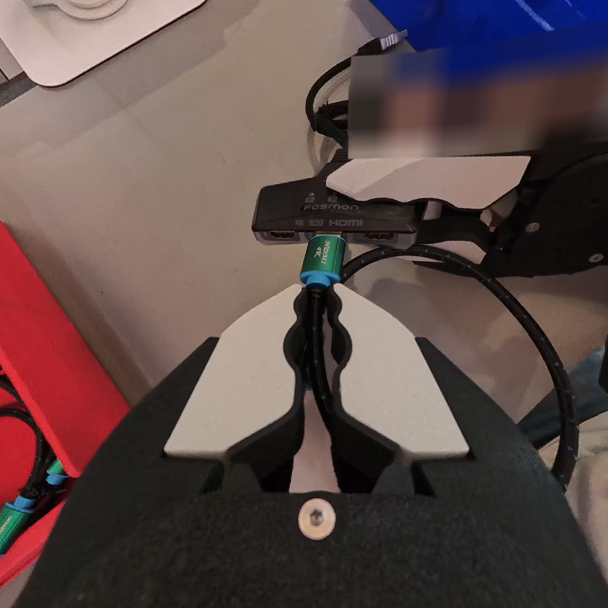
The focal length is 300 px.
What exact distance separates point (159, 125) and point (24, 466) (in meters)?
0.34

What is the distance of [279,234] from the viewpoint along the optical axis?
0.17 meters

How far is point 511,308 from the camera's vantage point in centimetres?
16.0

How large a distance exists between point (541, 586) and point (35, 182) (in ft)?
1.48

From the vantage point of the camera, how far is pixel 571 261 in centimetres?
15.3

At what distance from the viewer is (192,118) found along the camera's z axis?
0.33 m

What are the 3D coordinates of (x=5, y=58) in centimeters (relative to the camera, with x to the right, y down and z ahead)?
(-32.4, -26.9, 35.7)

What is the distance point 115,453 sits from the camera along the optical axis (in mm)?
64

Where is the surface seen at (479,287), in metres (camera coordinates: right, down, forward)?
(0.173, -0.017, 0.283)

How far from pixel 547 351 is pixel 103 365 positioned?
1.113ft

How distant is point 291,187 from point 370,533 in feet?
0.55

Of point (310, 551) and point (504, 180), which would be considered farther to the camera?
point (504, 180)

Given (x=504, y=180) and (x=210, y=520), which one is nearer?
(x=210, y=520)

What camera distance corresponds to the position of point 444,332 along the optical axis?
278 mm

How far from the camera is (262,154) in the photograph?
0.32 meters

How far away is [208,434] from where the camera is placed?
6.7 centimetres

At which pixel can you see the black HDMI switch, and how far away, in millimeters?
[335,218], 159 millimeters

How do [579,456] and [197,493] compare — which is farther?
[579,456]

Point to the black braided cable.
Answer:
(318, 338)

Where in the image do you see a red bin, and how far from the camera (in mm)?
[40,338], 234 mm
